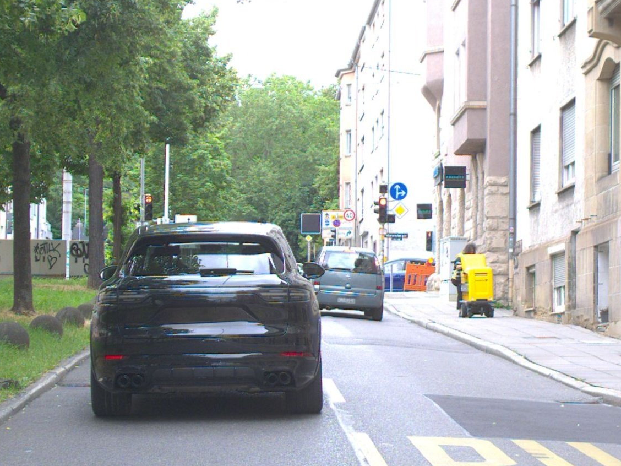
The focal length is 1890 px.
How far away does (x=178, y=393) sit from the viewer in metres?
15.3

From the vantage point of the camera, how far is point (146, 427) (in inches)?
613

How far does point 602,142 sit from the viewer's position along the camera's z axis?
35.4 metres

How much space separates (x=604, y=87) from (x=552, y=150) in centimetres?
666

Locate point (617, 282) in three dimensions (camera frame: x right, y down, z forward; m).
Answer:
(5.47, 0.88, 33.73)

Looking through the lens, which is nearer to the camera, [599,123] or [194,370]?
[194,370]

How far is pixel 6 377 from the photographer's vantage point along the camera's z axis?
18052 millimetres

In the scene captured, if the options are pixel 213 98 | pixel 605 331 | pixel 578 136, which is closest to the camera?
pixel 605 331

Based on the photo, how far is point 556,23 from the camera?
42.2 metres

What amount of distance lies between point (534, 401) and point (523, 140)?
1198 inches

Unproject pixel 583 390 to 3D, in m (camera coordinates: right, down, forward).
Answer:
(3.10, 1.78, 21.43)

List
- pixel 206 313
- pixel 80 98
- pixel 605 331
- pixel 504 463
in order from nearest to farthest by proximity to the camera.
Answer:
pixel 504 463
pixel 206 313
pixel 80 98
pixel 605 331

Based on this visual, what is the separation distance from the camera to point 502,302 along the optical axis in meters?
43.0

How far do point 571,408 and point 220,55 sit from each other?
3286 cm

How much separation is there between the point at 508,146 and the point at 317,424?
34.1 metres

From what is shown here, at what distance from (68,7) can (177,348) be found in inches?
178

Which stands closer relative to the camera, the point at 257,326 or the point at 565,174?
the point at 257,326

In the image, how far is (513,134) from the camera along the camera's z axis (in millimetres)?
49062

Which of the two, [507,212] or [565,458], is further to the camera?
[507,212]

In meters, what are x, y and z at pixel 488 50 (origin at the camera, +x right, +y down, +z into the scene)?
(4.68, -4.77, 49.92)

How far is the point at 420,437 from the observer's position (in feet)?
48.3

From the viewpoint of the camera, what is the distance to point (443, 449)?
545 inches

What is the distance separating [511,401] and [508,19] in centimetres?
3139
